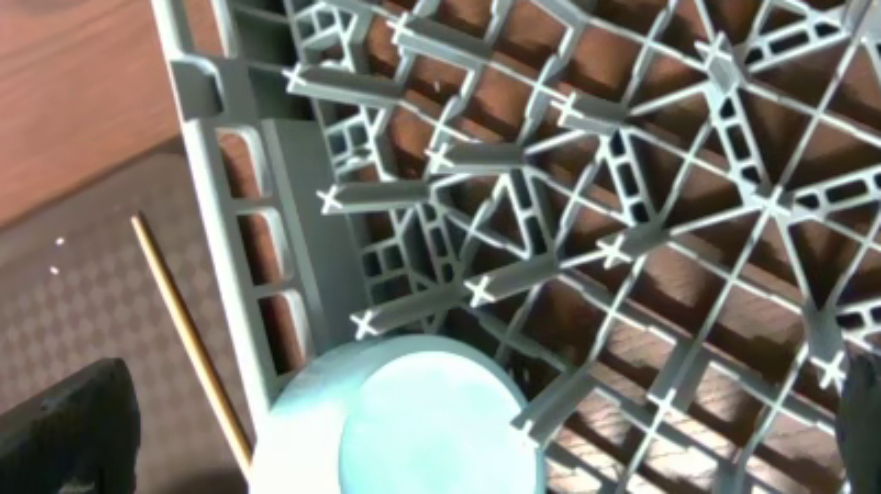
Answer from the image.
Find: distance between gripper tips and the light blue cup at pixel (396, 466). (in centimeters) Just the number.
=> 18.2
